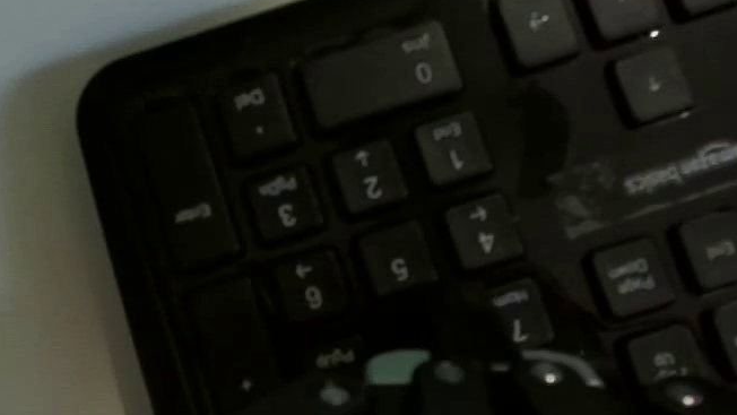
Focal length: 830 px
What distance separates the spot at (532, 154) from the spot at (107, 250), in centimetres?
Around 9 cm

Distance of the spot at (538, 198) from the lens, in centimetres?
Around 18 cm

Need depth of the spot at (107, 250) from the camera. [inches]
Around 7 in

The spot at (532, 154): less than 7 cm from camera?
No

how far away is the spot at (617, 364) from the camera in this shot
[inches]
Around 7 in

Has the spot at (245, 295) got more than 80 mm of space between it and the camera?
Yes

